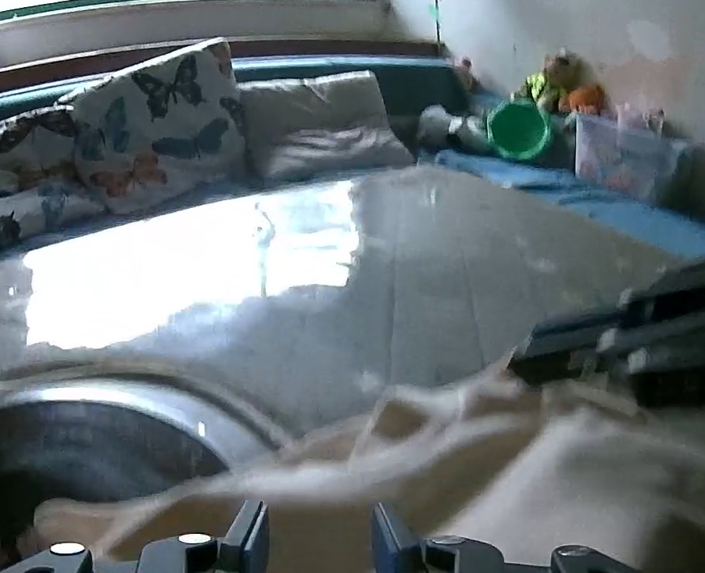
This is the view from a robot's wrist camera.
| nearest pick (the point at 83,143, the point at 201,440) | The point at 201,440. |
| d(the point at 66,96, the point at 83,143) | 179 millimeters. |
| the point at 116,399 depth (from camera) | 289 millimeters. |
